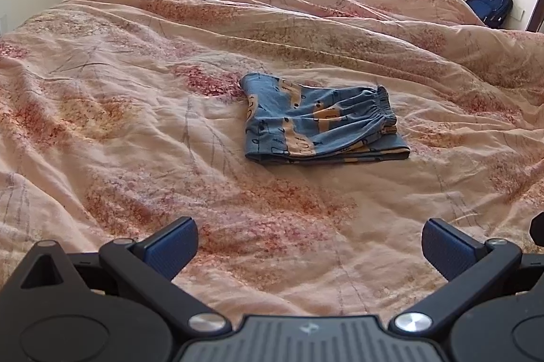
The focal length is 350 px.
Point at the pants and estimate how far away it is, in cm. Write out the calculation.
Position in the image: (323, 123)
Endpoints: (247, 116), (396, 122)
Span in the image = √((396 - 247)² + (122 - 116)²) = 149 px
Physical span ≈ 21.3 cm
Depth = focal length · physical span / span in the image = 350 · 21.3 / 149 = 50.0 cm
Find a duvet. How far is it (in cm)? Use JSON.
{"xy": [117, 139], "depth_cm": 38.4}
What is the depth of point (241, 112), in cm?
52.6
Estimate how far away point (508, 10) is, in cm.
215.6
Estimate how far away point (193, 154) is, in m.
0.410
